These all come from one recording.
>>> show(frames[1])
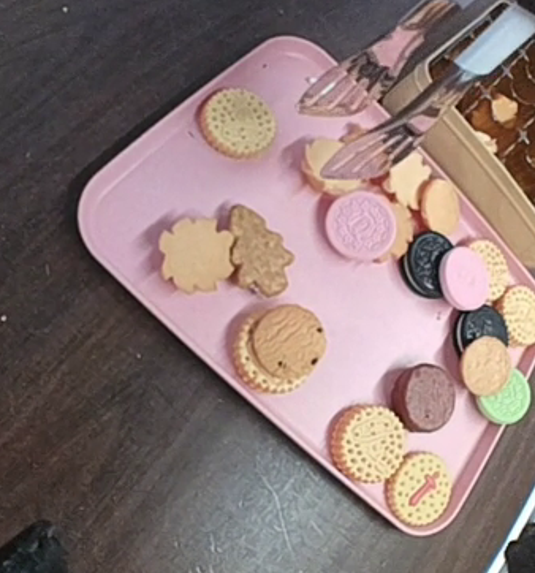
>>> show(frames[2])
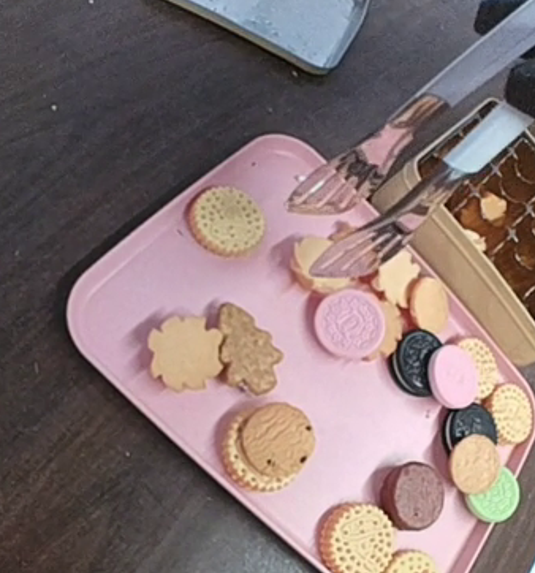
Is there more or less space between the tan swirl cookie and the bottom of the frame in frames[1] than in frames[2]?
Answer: More
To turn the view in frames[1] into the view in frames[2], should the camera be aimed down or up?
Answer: Up
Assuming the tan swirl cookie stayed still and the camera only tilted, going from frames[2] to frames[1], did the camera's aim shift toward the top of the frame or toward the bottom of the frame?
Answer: Toward the bottom of the frame
